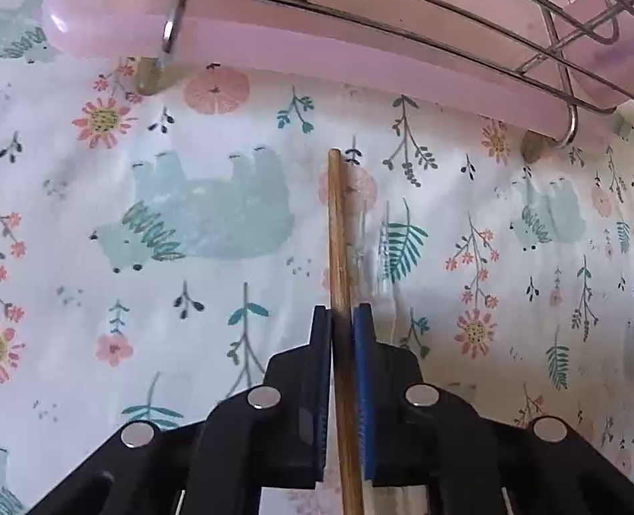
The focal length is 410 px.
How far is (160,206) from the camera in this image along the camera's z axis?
12.5 cm

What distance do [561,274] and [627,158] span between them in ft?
0.44

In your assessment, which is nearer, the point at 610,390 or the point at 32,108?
the point at 32,108

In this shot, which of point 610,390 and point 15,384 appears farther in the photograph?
point 610,390

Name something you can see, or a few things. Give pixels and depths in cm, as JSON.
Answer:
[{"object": "thin wooden chopstick", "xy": [341, 244], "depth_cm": 13.8}, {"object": "pink tray", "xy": [347, 57], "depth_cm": 12.5}, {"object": "floral cloth", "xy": [14, 197], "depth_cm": 10.7}]

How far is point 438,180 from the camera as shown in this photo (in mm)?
163

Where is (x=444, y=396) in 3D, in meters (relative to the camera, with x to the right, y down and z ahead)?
(0.026, 0.030, 0.081)

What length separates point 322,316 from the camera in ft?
0.38

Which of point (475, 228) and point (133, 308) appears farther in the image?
point (475, 228)

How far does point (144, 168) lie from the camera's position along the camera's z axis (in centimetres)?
12.6

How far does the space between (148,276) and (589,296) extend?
0.698 feet

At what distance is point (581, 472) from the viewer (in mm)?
55

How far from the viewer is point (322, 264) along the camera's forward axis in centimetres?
13.9

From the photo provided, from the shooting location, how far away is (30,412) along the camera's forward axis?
10.0cm

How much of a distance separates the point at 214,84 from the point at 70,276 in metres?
0.08

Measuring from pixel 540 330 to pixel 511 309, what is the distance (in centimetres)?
2.4

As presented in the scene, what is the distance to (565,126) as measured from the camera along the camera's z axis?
15.9cm

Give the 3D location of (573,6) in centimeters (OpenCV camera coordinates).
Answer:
(12.2, -11.7, 14.1)
